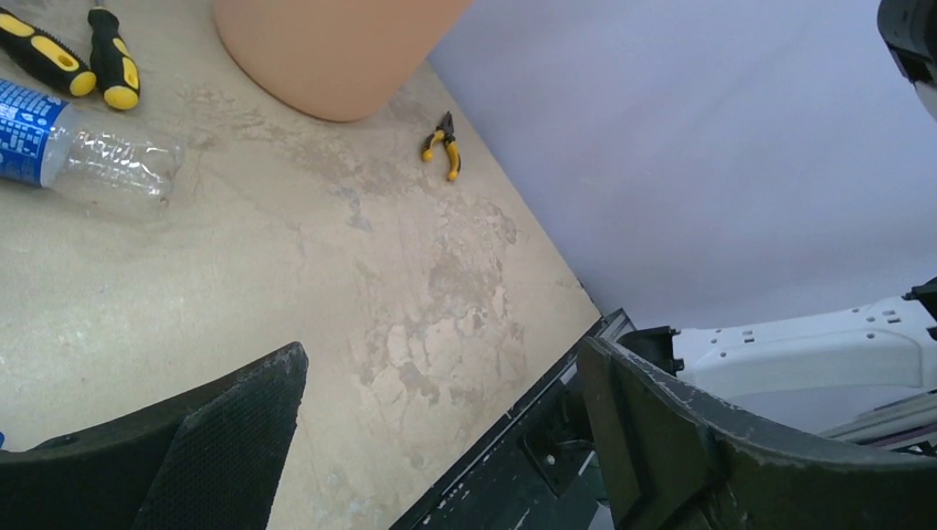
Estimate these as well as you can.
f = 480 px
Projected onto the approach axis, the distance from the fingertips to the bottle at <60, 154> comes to 15.4 centimeters.
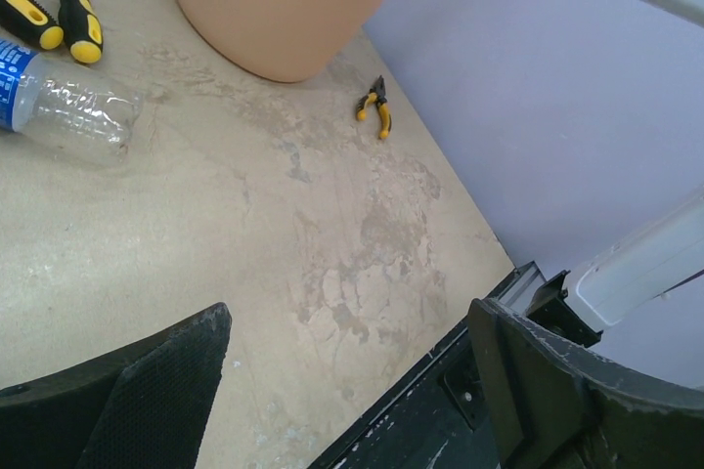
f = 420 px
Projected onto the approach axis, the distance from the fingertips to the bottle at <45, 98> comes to 16.6 centimeters.
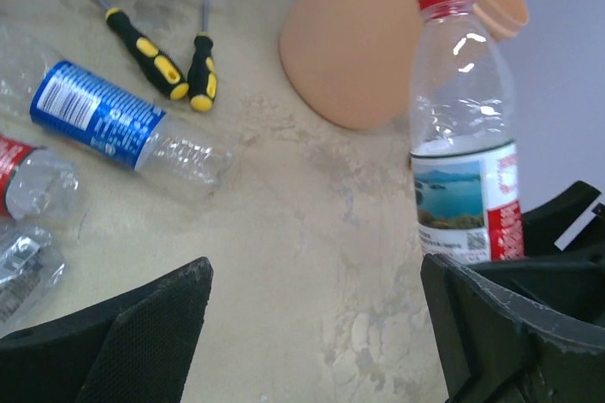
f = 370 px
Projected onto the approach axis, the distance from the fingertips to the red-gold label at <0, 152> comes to 8.4 centimeters.
